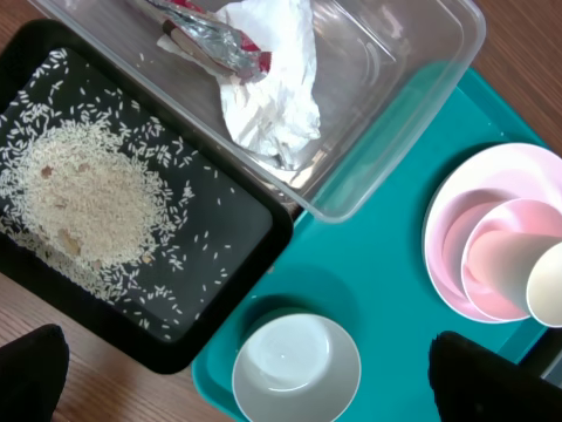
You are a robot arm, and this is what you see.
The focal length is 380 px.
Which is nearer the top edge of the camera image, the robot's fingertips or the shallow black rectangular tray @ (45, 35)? The shallow black rectangular tray @ (45, 35)
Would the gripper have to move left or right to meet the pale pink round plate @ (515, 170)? Right
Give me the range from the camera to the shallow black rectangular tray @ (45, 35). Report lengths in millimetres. 315 millimeters
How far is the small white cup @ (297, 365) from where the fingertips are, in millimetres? 322 millimeters
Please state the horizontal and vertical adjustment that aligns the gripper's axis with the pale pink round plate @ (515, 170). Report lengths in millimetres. Right 272 millimeters, down 60 millimeters
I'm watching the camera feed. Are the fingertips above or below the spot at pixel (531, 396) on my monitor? Above
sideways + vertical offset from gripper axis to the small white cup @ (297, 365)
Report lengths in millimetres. Right 49 millimeters, down 240 millimeters
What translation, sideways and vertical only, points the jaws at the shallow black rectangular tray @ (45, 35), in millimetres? Left 172 millimeters, up 66 millimeters
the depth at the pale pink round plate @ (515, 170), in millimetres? 387 millimeters
